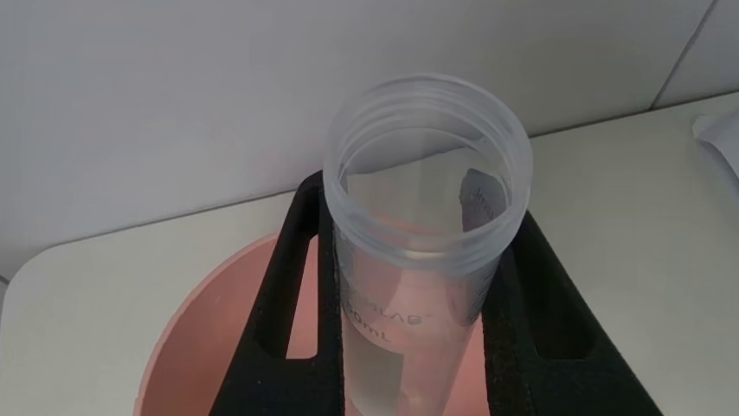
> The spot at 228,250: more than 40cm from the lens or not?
no
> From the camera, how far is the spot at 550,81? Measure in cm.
Close to 29.6cm.
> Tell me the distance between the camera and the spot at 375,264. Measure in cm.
About 9.5cm.
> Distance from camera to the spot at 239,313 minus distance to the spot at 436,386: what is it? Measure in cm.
The spot at 239,313 is farther by 10.3cm.
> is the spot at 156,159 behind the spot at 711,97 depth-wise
no
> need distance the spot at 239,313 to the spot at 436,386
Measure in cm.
Close to 12.5cm.
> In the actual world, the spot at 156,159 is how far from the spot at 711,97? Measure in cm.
They're about 32.4cm apart.
